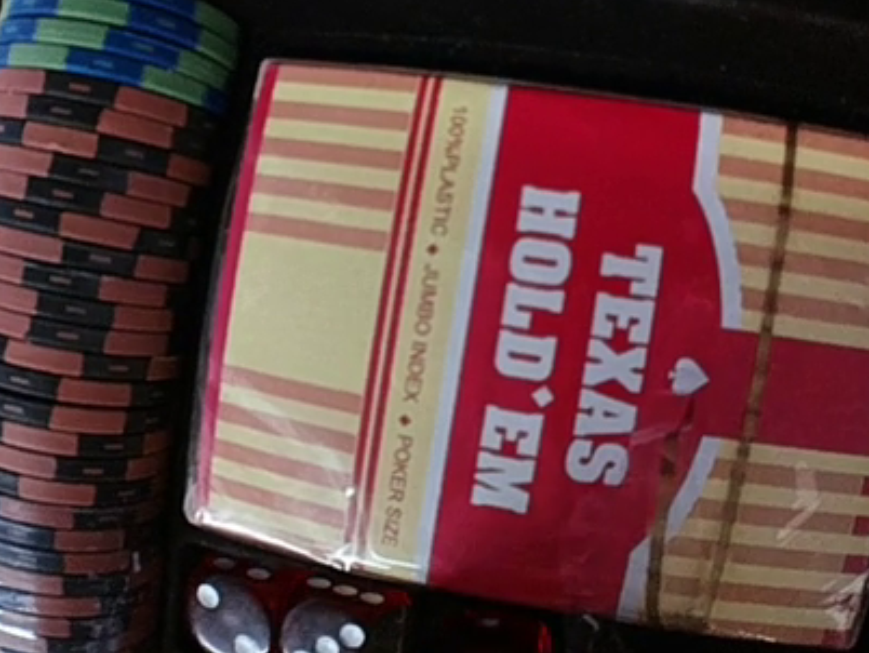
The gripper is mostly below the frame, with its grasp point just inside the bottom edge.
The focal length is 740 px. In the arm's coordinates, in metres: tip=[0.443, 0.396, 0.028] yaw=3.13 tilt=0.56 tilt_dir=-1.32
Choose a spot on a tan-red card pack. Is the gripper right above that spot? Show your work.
Tan-red card pack: at (565, 372)
Spot straight below the gripper: (491, 637)
Gap right in the picture ~ 0.012 m
Gap up in the picture ~ 0.038 m
Picture right, in the arm's axes = (cos(yaw), sin(yaw)) = (cos(3.13), sin(3.13)) = (-1.000, 0.012)
Picture up, in the arm's axes = (-sin(yaw), cos(yaw)) = (-0.012, -1.000)
Move = gap right * picture right + gap up * picture up = 0.012 * (-1.000, 0.012) + 0.038 * (-0.012, -1.000) = (-0.012, -0.038) m
Target = tip + move = (0.443, 0.396) + (-0.012, -0.038) = (0.431, 0.358) m
Length of the move = sqrt((-0.012)**2 + (-0.038)**2) = 0.040 m
Lined up (within 0.02 m)? 0.040 >= 0.02, so no
